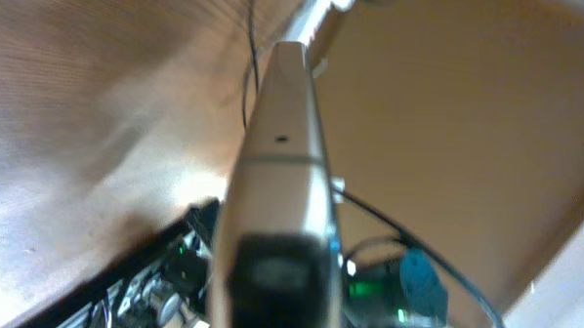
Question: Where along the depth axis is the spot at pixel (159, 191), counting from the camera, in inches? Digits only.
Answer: 15.4

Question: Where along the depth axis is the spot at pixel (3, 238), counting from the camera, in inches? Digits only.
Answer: 8.2

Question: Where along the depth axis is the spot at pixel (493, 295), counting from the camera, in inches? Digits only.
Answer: 34.0

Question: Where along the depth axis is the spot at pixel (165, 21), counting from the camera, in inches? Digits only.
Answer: 9.3

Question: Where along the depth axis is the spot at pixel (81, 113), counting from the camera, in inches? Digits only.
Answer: 8.3

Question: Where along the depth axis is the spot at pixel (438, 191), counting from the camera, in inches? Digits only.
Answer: 34.0

